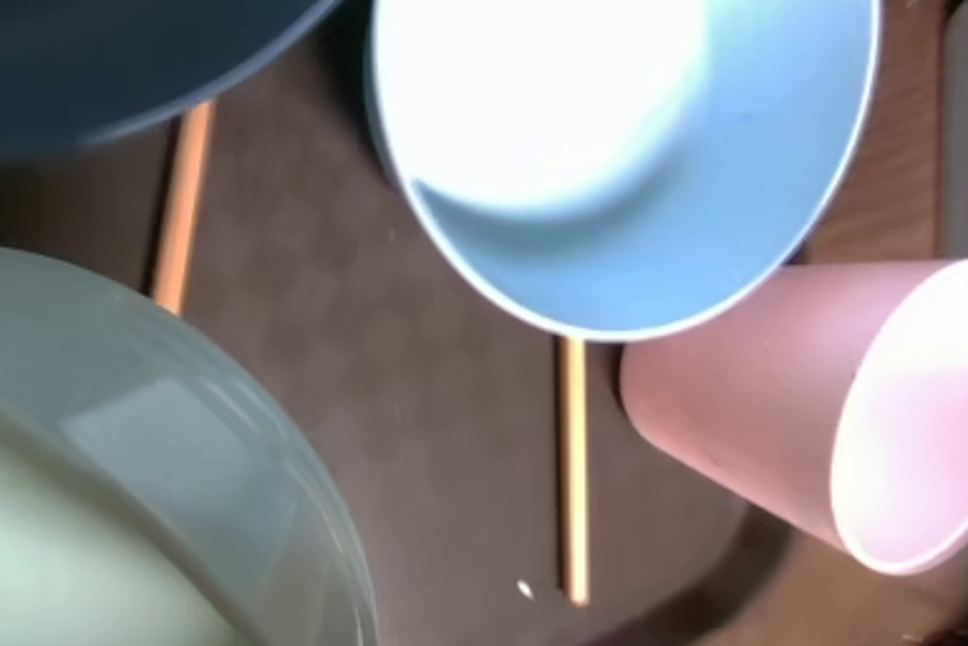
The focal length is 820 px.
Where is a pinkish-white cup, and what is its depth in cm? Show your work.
Position in the image: (843, 399)
Endpoints: (769, 508), (905, 263)
Span in the image = sqrt((905 - 769)**2 + (508 - 263)**2) = 280 px
Actual span ~ 6.4 cm
Distance = focal length * actual span / span in the image = 820 * 6.4 / 280 = 18.7 cm
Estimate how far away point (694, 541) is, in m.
0.29
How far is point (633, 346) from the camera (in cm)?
25.0
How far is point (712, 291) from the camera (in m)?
0.19
